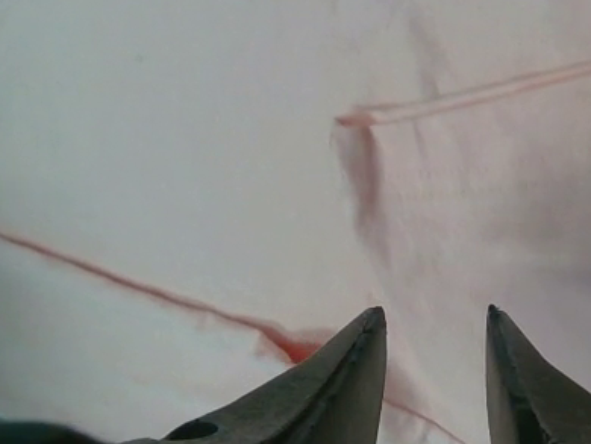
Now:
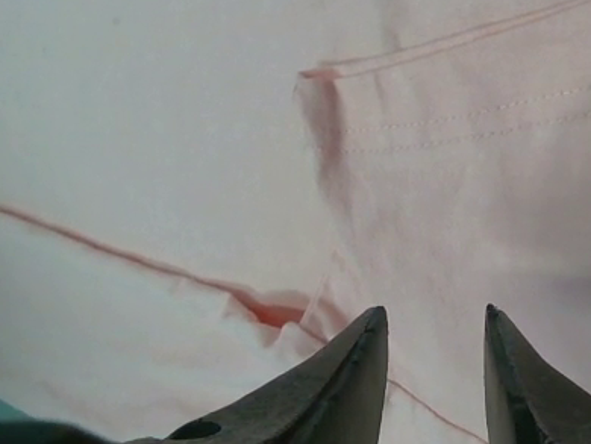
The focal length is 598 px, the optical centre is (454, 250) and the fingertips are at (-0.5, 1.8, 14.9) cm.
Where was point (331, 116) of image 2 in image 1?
[368, 162]
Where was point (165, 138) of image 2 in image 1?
[191, 177]
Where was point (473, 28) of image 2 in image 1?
[515, 77]
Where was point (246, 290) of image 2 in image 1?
[275, 327]
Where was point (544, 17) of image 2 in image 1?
out of view
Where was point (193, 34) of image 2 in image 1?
[220, 74]
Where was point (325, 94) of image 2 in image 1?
[361, 141]
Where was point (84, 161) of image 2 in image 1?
[104, 196]
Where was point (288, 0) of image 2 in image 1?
[321, 44]
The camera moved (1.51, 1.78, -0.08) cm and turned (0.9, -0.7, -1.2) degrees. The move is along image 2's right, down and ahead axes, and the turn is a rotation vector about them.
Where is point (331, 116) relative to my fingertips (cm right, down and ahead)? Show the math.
Same point in image 1: (368, 162)
Lens distortion: small
With the camera's turn undone = (368, 162) rotated by (-0.9, 0.7, 1.2) degrees = (377, 170)
Shift in y = 170 - 116 = 54 px
Pixels from centre = 170 - 250 = -80 px
Depth = (focal length * move down - pixels from centre * move ahead) / shift = (598 * 1.78 - (-80) * (-0.08)) / 54 = (1064.44 - 6.4) / 54 = 1058.04 / 54 = 19.6 cm
Right of the camera = (x - centre x) * depth / focal length = (331 - 454) * 19.6 / 598 = -4.0 cm
Down from the camera = (y - centre y) * depth / focal length = (116 - 250) * 19.6 / 598 = -4.4 cm
From the fingertips = (right, down, depth) - fingertips = (-4.0, -4.4, 19.6) - (-0.5, 1.8, 14.9) = (-3.5, -6.2, 4.7) cm
Is that point where the fingertips would close? no
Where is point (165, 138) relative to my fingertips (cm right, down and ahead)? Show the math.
Same point in image 1: (191, 177)
Lens distortion: small
With the camera's turn undone = (191, 177) rotated by (-0.9, 0.7, 1.2) degrees = (202, 182)
Shift in y = 182 - 138 = 44 px
Pixels from centre = 182 - 250 = -68 px
Depth = (focal length * move down - pixels from centre * move ahead) / shift = (598 * 1.78 - (-68) * (-0.08)) / 44 = (1064.44 - 5.44) / 44 = 1059 / 44 = 24.1 cm
Right of the camera = (x - centre x) * depth / focal length = (165 - 454) * 24.1 / 598 = -11.6 cm
Down from the camera = (y - centre y) * depth / focal length = (138 - 250) * 24.1 / 598 = -4.5 cm
From the fingertips = (right, down, depth) - fingertips = (-11.6, -4.5, 24.1) - (-0.5, 1.8, 14.9) = (-11.1, -6.3, 9.2) cm
Is that point where the fingertips would close? no
